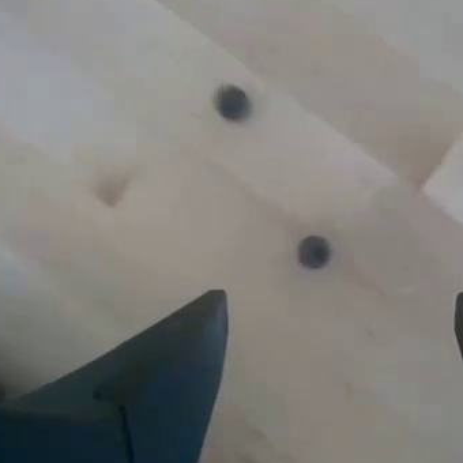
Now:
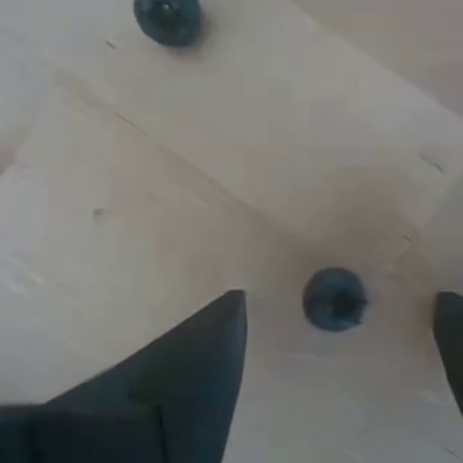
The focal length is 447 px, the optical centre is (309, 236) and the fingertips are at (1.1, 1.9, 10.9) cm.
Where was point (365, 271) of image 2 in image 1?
[330, 237]
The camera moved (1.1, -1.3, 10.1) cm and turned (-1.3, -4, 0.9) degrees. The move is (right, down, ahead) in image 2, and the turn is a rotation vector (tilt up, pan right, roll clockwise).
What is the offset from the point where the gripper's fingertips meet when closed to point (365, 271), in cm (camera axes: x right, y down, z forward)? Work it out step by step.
Match in image 1: (330, 237)
Lens distortion: small
Without the rotation = (330, 237) rotated by (1.3, 4, -0.9) degrees = (361, 226)
Disparity in y = 226 − 271 = -45 px
Pixels from centre = 226 − 236 = -10 px
Depth = (focal length × move down − pixels from centre × move ahead) / disparity = (447 × (-1.3) − (-10) × 10.1) / (-45) = (-581.1 − (-101)) / (-45) = -480.1 / (-45) = 10.7 cm
Right of the camera = (x − centre x) × depth / focal length = (365 − 309) × 10.7 / 447 = 1.3 cm
Down from the camera = (y − centre y) × depth / focal length = (271 − 236) × 10.7 / 447 = 0.8 cm
Offset = (right, down, depth) − fingertips = (1.3, 0.8, 10.7) − (1.1, 1.9, 10.9) = (0.2, -1.1, -0.2) cm
Between the fingers? maybe
